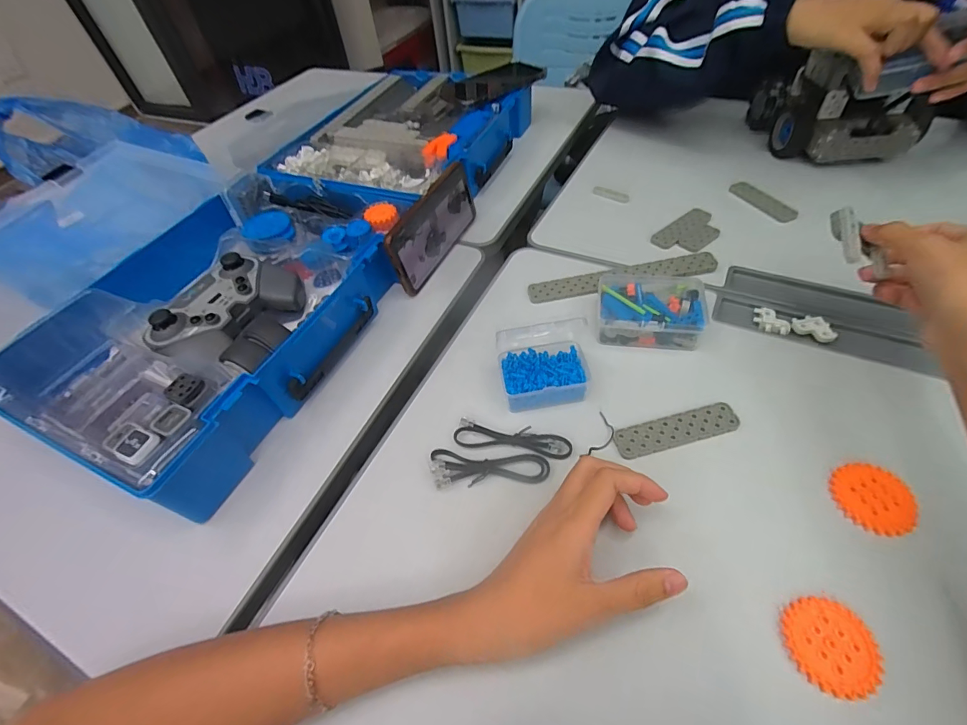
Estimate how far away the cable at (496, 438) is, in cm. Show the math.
Edge pixels: (454, 431), (573, 449)
Real size ~ 9.9 cm
Apparent size = sqrt((573 - 454)**2 + (449 - 431)**2) = 120 px
Focal length ~ 430 px
Depth = focal length * real size / apparent size = 430 * 9.9 / 120 = 35.5 cm
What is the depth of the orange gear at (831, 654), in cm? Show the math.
Edge pixels: (798, 597), (866, 699)
Real size ~ 7.3 cm
Apparent size = sqrt((866 - 798)**2 + (699 - 597)**2) = 123 px
Depth = focal length * real size / apparent size = 430 * 7.3 / 123 = 25.5 cm
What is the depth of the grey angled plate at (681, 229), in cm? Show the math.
Edge pixels: (656, 246), (709, 213)
Real size ~ 7.3 cm
Apparent size = sqrt((709 - 656)**2 + (246 - 213)**2) = 62 px
Depth = focal length * real size / apparent size = 430 * 7.3 / 62 = 50.6 cm
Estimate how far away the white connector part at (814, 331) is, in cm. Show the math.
Edge pixels: (791, 319), (837, 337)
Real size ~ 4.6 cm
Apparent size = sqrt((837 - 791)**2 + (337 - 319)**2) = 49 px
Depth = focal length * real size / apparent size = 430 * 4.6 / 49 = 40.4 cm
